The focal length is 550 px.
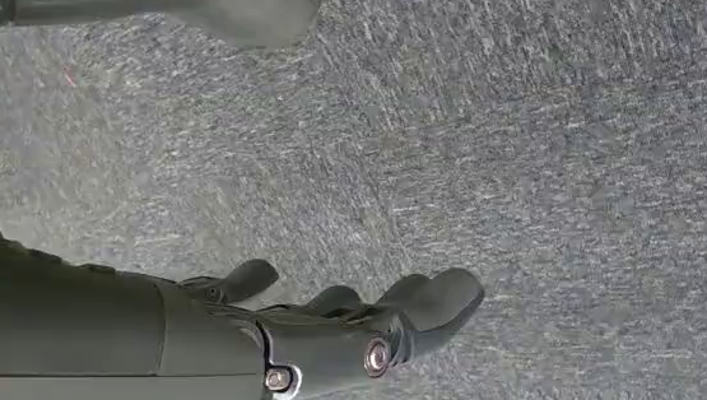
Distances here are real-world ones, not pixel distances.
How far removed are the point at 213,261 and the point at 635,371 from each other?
778 millimetres

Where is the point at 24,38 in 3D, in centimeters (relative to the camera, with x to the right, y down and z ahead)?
(-61.6, -30.2, 100.3)

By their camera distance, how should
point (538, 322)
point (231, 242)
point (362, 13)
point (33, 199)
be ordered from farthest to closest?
point (33, 199)
point (231, 242)
point (538, 322)
point (362, 13)

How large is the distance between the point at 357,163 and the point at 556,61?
314 millimetres

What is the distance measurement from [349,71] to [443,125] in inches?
5.68

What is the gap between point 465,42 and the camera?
65.4cm

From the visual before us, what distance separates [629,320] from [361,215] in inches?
16.14

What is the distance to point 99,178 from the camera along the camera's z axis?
3.767 feet

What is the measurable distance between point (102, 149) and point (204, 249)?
285 millimetres

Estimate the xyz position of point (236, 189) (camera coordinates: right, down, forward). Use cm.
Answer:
(-21.0, -1.9, 97.5)

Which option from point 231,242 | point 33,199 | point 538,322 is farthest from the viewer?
point 33,199

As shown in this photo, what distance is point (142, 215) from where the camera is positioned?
115.3 cm

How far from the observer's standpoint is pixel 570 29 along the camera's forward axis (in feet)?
1.96

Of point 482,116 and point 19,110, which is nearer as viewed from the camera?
point 482,116

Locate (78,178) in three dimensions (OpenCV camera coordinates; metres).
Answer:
(-0.607, -0.046, 1.185)

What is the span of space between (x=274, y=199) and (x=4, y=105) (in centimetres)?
68.7

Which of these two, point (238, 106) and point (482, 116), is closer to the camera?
point (482, 116)

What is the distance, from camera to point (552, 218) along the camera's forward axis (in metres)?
0.73

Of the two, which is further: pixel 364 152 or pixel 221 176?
pixel 221 176

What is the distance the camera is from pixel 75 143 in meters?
1.12

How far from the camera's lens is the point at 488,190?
75.4cm

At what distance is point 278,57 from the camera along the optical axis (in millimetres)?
776

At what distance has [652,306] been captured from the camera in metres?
0.74
